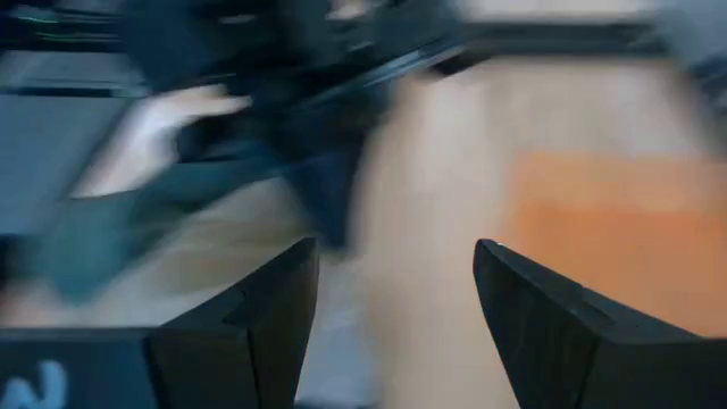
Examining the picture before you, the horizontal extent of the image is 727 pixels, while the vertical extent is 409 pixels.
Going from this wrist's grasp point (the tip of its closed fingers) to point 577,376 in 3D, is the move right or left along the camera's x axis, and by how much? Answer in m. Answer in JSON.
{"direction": "right", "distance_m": 0.027}

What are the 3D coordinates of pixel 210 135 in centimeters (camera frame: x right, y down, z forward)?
(-8.1, -3.7, 19.6)

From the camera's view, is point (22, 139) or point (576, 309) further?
point (22, 139)

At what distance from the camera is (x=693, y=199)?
1.210ft

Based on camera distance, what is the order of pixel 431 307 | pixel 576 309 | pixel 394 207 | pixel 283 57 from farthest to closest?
pixel 394 207 > pixel 431 307 > pixel 283 57 > pixel 576 309

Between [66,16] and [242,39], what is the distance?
689mm

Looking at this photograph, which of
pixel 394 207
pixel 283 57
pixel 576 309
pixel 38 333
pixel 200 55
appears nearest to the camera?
pixel 38 333

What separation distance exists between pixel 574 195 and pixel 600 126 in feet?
0.39

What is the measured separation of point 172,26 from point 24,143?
19.96 inches

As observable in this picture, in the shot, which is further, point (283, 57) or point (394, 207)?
point (394, 207)

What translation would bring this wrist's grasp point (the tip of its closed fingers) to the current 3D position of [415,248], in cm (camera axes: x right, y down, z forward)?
(4.0, 2.4, 24.9)

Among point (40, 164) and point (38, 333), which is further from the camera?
point (40, 164)

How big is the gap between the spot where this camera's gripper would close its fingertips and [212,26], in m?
0.10

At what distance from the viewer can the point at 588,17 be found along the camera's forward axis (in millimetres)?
553

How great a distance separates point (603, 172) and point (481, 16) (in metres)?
0.32

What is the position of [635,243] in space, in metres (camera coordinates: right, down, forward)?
(0.260, 0.038, 0.347)

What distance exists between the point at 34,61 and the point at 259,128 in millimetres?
648

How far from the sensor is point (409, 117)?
46.4 centimetres

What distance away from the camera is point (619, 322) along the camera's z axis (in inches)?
2.41

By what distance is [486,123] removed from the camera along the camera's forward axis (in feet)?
1.48

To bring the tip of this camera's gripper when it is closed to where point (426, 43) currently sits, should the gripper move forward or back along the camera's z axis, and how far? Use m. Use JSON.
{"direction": "forward", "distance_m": 0.034}

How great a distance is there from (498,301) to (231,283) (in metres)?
0.30

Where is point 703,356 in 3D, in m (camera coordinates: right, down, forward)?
(0.040, 0.018, 0.043)

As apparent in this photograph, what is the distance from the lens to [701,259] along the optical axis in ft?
1.10

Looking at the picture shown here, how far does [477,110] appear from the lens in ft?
1.52

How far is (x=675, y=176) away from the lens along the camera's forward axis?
0.39 metres

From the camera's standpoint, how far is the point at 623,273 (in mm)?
331
